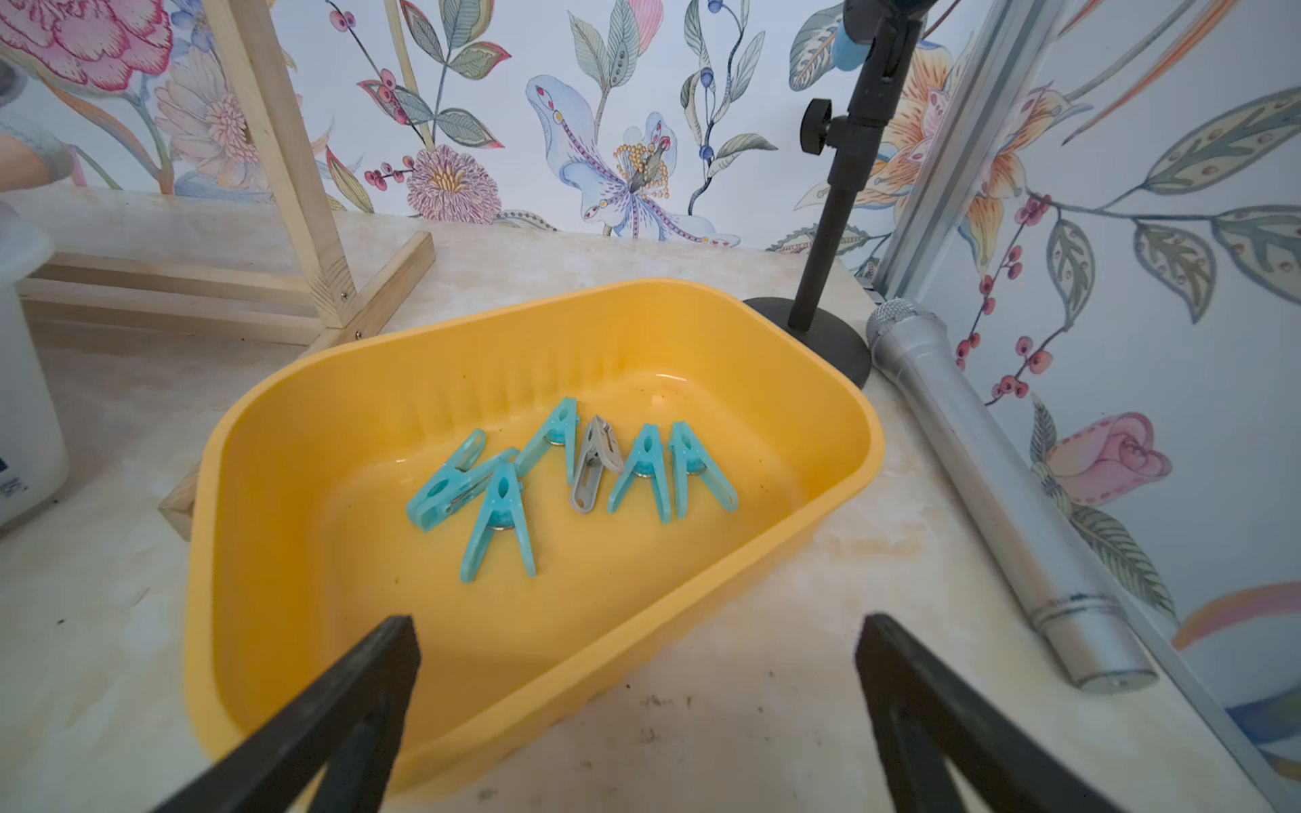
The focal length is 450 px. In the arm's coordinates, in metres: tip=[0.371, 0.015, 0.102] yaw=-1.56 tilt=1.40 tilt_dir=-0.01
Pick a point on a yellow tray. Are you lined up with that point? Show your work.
Yellow tray: pixel (309, 554)
Spot straight below the gripper: (611, 793)
Error right in the image ≈ -0.127 m
Error up in the image ≈ 0.065 m
Image right, in the arm's axes = (cos(yaw), sin(yaw)) = (cos(-1.56), sin(-1.56)) = (0.011, -1.000)
Image up, in the arm's axes = (-sin(yaw), cos(yaw)) = (1.000, 0.011)
Move = error right · image right + error up · image up = -0.127 · (0.011, -1.000) + 0.065 · (1.000, 0.011) = (0.064, 0.128) m
Goal = tip + move = (0.371, 0.015) + (0.064, 0.128) = (0.435, 0.143) m
Distance to move = √(0.064² + 0.128²) = 0.143 m
Lined up (within 0.02 m)? 0.143 ≥ 0.02, so no
